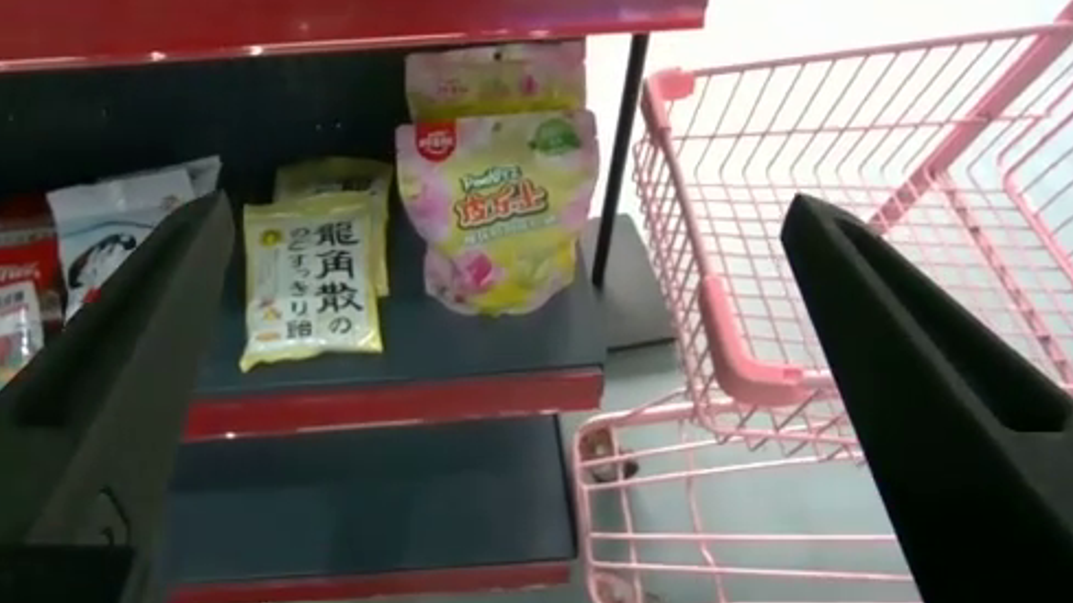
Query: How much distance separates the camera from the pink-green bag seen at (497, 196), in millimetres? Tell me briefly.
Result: Close to 622mm.
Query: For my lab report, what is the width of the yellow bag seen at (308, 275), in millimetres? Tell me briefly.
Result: Best guess: 122mm.
